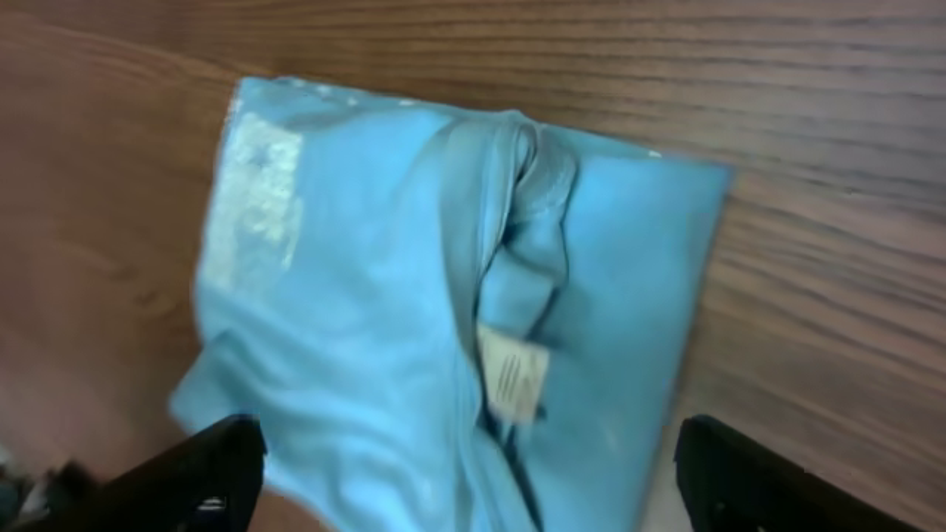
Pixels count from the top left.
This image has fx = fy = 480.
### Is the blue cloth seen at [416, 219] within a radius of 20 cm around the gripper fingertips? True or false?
true

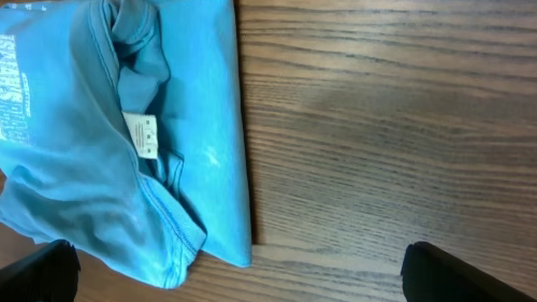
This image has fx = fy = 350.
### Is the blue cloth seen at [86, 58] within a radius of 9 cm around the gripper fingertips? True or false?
false

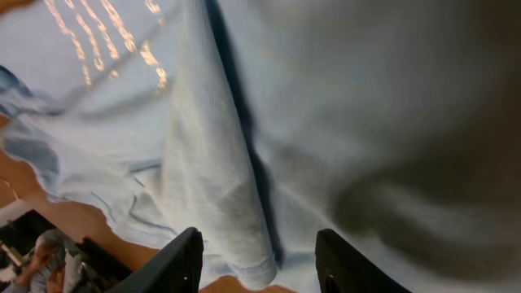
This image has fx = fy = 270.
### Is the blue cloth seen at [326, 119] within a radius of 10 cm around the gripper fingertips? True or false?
true

